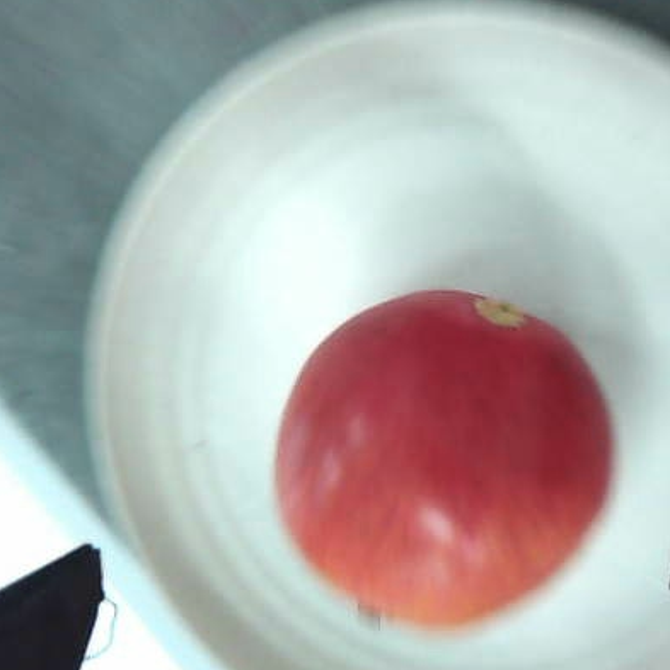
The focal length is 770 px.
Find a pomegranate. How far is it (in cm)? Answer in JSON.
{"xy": [444, 457], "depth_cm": 14.4}
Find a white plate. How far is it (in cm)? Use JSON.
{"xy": [527, 154], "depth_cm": 18.5}
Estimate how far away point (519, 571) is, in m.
0.15
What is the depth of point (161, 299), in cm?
21.2
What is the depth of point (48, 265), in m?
0.24
